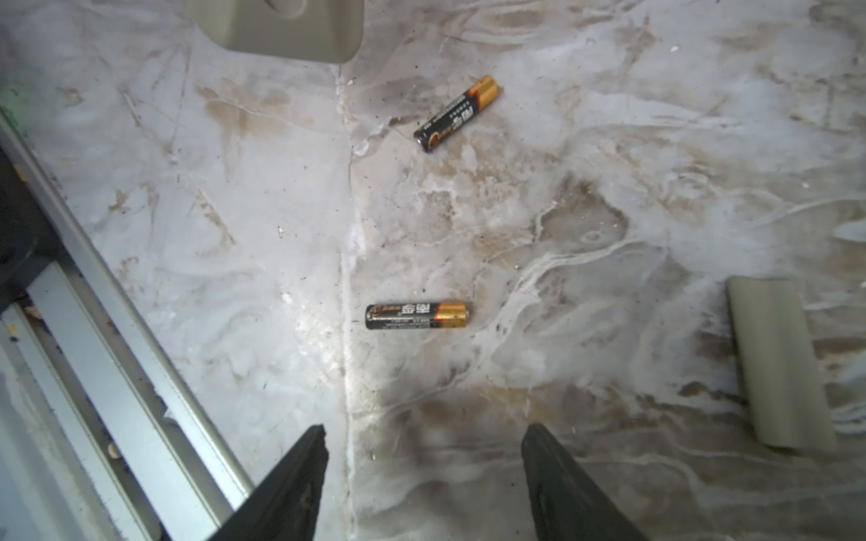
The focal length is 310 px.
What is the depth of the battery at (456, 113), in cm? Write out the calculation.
True size ≈ 4.4 cm
Edge pixels: (420, 144), (495, 82)
Size in pixels = √((495 − 420)² + (144 − 82)²) = 97 px
Depth = focal length × true size / size in pixels = 310 × 4.4 / 97 = 14.1 cm
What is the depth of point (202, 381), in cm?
14.6
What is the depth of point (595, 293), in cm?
12.8
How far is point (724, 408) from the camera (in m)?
0.116
